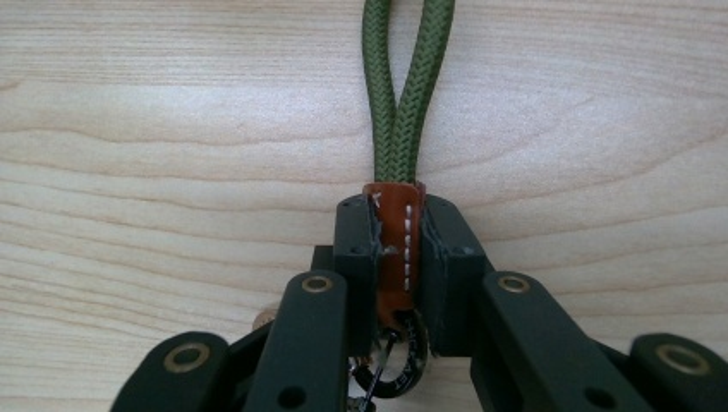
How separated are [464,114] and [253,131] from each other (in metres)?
0.066

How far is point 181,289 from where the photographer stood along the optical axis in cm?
12.4

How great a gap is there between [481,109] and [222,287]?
98mm

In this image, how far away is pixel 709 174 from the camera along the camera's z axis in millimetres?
100

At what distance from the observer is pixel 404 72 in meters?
0.100

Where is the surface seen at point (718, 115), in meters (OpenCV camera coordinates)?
(0.095, -0.024, 0.099)

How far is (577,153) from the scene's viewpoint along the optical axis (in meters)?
0.104

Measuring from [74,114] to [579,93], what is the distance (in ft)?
0.535

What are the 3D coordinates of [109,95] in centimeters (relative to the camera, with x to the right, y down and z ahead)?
(-8.7, -3.8, 12.6)

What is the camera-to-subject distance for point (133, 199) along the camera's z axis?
12.6 centimetres

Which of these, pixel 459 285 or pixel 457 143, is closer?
pixel 459 285

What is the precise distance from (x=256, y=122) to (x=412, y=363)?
0.084m

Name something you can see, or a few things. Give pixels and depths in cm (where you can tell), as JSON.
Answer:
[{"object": "brown stitched leather sleeve", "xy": [395, 249], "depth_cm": 8.6}, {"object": "metal ring", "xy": [404, 349]}]

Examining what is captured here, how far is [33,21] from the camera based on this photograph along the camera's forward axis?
0.427ft

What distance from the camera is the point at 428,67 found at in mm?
85

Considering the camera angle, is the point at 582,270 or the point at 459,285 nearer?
the point at 459,285

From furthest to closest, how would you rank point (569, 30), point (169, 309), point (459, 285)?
point (169, 309)
point (569, 30)
point (459, 285)

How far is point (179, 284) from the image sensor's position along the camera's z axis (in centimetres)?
12.4
